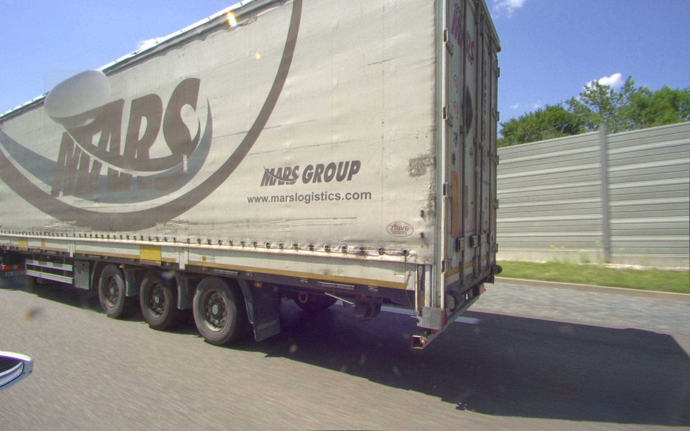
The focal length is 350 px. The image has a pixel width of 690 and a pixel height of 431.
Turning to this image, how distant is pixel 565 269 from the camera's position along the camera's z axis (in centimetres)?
1003

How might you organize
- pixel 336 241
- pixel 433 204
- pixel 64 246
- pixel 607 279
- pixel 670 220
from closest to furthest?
pixel 433 204 < pixel 336 241 < pixel 64 246 < pixel 607 279 < pixel 670 220

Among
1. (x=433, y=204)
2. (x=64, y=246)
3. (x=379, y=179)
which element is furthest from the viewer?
(x=64, y=246)

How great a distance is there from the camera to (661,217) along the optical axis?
32.2 ft

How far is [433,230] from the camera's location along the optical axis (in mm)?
2882

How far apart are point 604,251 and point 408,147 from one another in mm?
10704

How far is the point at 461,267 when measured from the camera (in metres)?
2.76

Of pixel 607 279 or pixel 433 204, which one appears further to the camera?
pixel 607 279

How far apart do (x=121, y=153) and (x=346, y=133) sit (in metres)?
4.12

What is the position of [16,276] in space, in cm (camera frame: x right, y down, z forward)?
(-774, 124, 830)

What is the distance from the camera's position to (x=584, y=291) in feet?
24.5

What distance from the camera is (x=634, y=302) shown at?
656 cm

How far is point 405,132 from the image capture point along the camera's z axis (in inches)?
119

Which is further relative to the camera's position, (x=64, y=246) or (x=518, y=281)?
(x=64, y=246)

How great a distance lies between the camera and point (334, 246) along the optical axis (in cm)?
342

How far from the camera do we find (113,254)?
5748 mm

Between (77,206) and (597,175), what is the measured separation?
1328cm

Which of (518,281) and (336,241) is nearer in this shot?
(336,241)

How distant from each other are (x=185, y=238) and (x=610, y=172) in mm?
11745

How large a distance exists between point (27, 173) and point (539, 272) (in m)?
12.5

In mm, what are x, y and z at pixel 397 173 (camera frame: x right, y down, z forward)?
(450, -406, 3062)

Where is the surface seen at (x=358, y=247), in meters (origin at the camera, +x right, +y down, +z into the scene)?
(0.12, 0.22, 3.25)

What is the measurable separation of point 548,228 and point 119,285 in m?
12.0
